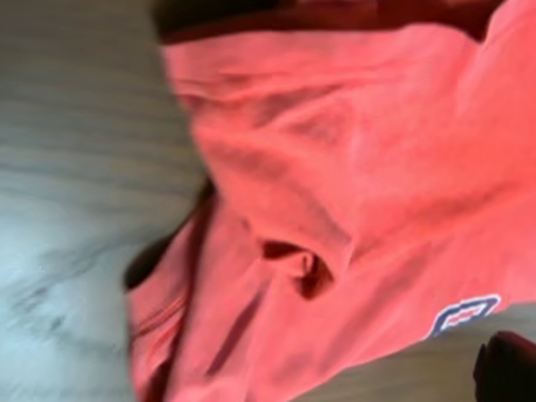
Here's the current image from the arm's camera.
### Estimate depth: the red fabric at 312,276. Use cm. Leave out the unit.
22.1

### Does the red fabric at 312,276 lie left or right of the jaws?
right

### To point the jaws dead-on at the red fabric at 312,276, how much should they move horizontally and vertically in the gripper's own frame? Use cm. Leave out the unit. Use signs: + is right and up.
[3.7, -6.3]

